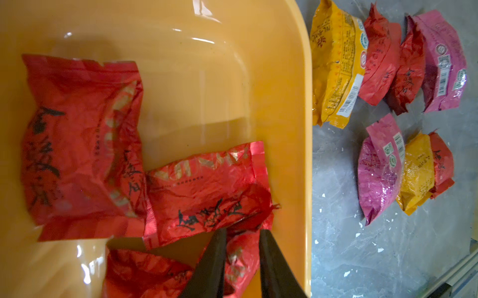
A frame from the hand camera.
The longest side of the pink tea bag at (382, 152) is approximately 12.7 centimetres.
